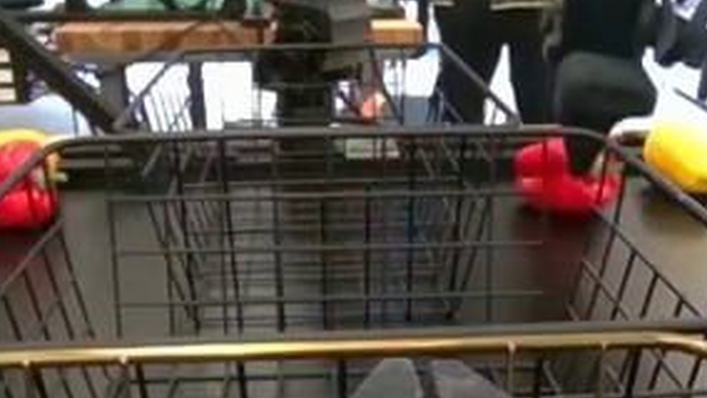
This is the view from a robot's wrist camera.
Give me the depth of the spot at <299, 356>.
About 21.6 cm.

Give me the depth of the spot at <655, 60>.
About 59.3 cm.

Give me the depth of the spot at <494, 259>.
About 58.4 cm.

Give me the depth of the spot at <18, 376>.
About 42.8 cm.

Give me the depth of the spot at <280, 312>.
About 48.2 cm.

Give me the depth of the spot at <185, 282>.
About 53.9 cm.

